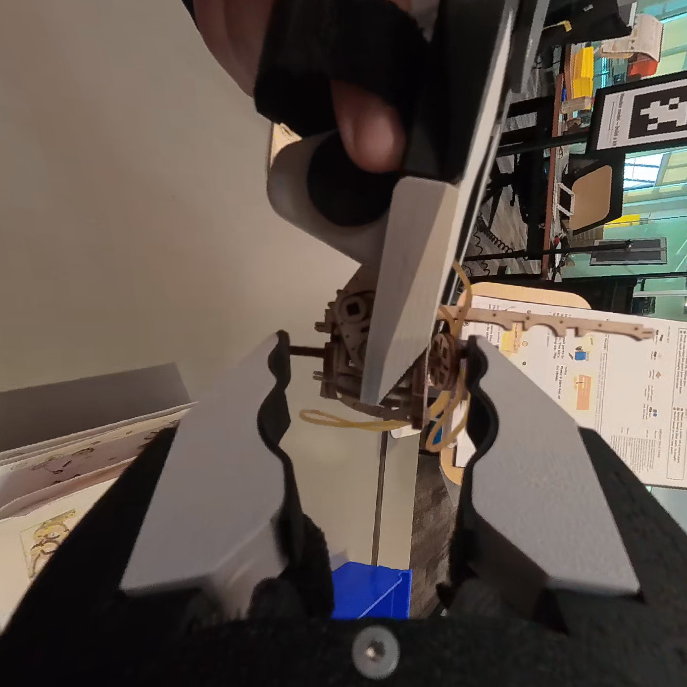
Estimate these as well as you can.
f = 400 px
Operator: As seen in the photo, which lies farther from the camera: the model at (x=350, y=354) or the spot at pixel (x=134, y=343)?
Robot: the spot at pixel (x=134, y=343)
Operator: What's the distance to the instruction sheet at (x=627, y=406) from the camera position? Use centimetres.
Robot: 61.9 cm
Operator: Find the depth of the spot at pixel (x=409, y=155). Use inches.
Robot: 3.8 in
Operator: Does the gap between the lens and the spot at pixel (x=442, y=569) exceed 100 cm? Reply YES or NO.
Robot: YES
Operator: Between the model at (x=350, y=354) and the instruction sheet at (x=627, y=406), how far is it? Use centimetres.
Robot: 68.8 cm
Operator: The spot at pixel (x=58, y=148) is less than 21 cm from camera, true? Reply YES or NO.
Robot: NO
